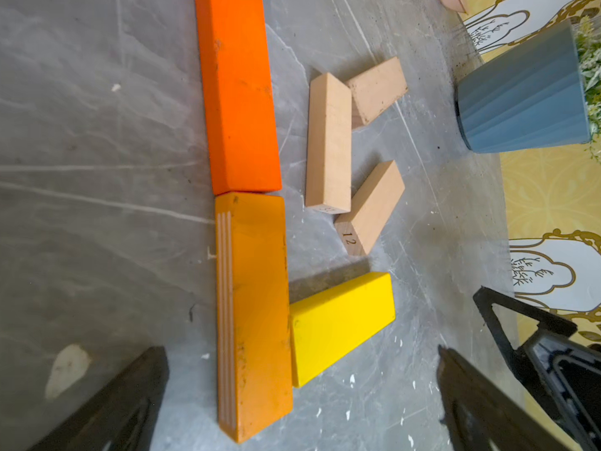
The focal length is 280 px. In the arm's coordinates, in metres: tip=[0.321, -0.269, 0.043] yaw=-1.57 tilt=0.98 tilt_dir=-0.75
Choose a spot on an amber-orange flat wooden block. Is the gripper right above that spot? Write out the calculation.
Amber-orange flat wooden block: at (253, 310)
Going straight down, the gripper lands at: (256, 349)
Error right in the picture ≈ -0.001 m
Error up in the picture ≈ 0.014 m
Picture right, in the arm's axes = (cos(yaw), sin(yaw)) = (cos(-1.57), sin(-1.57)) = (0.001, -1.000)
Picture up, in the arm's axes = (-sin(yaw), cos(yaw)) = (1.000, 0.001)
Move = error right × picture right + error up × picture up = -0.001 × (0.001, -1.000) + 0.014 × (1.000, 0.001) = (0.014, 0.001) m
New position = tip + move = (0.321, -0.269) + (0.014, 0.001) = (0.335, -0.268) m
Length of the move = √(0.014² + 0.001²) = 0.014 m
Lined up (within 0.02 m)? 0.014 < 0.02, so yes
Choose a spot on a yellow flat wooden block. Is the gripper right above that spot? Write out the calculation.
Yellow flat wooden block: at (339, 327)
Going straight down, the gripper lands at: (256, 349)
Error right in the picture ≈ 0.052 m
Error up in the picture ≈ 0.001 m
Picture right, in the arm's axes = (cos(yaw), sin(yaw)) = (cos(-1.57), sin(-1.57)) = (0.001, -1.000)
Picture up, in the arm's axes = (-sin(yaw), cos(yaw)) = (1.000, 0.001)
Move = error right × picture right + error up × picture up = 0.052 × (0.001, -1.000) + 0.001 × (1.000, 0.001) = (0.001, -0.052) m
New position = tip + move = (0.321, -0.269) + (0.001, -0.052) = (0.322, -0.321) m
Length of the move = √(0.001² + (-0.052)²) = 0.052 m
Lined up (within 0.02 m)? 0.052 ≥ 0.02, so no
